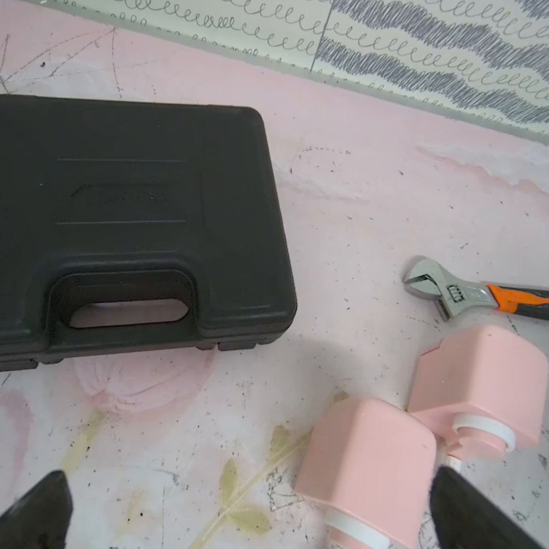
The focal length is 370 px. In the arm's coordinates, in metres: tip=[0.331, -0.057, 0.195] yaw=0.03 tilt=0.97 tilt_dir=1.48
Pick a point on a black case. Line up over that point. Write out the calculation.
Black case: pixel (103, 201)
Spot straight below the gripper: (204, 491)
Offset right in the image ≈ -0.084 m
Offset up in the image ≈ 0.166 m
Image right, in the arm's axes = (cos(yaw), sin(yaw)) = (cos(0.03), sin(0.03)) = (1.000, 0.030)
Image up, in the arm's axes = (-sin(yaw), cos(yaw)) = (-0.030, 1.000)
Move = offset right × image right + offset up × image up = -0.084 × (1.000, 0.030) + 0.166 × (-0.030, 1.000) = (-0.089, 0.163) m
Goal = tip + move = (0.331, -0.057) + (-0.089, 0.163) = (0.242, 0.106) m
Length of the move = √((-0.089)² + 0.163²) = 0.186 m
Lined up to begin with (within 0.02 m)? 0.186 ≥ 0.02, so no
